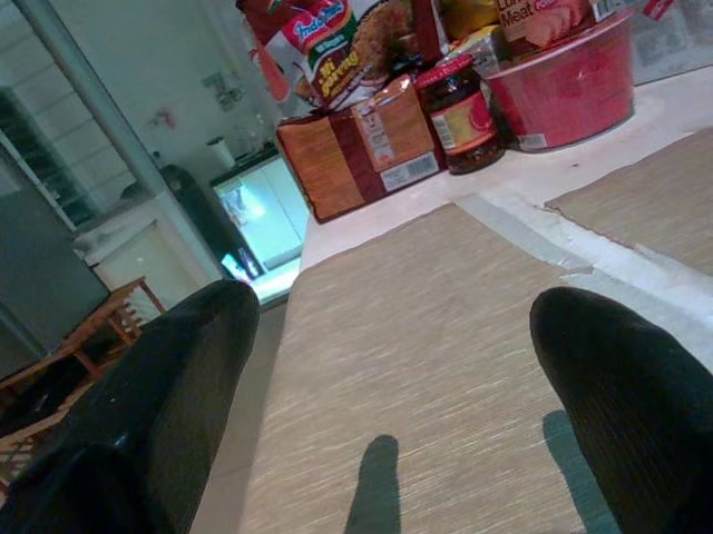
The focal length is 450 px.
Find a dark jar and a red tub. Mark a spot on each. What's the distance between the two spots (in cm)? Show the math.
Dark jar: pixel (453, 102), depth: about 43.8 cm
Red tub: pixel (570, 94), depth: about 38.0 cm
Gap across the image: about 8.8 cm
Depth gap = 43.8 - 38.0 = 5.8 cm
Distance = sqrt(gap across the image^2 + depth gap^2) = sqrt(8.8^2 + 5.8^2) = 10.5 cm
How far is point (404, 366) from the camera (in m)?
0.23
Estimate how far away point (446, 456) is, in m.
0.17
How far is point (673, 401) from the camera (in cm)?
6.1
